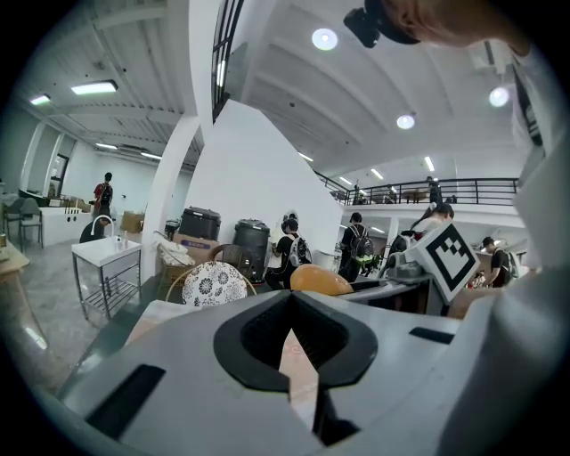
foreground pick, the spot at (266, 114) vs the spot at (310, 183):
the spot at (310, 183)
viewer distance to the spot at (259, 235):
2.10 m
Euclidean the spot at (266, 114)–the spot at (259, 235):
5.85 m
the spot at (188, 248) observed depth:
1.51 m
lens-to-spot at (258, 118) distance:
2.66 m
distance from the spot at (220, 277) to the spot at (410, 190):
6.11 m
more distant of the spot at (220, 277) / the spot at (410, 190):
the spot at (410, 190)
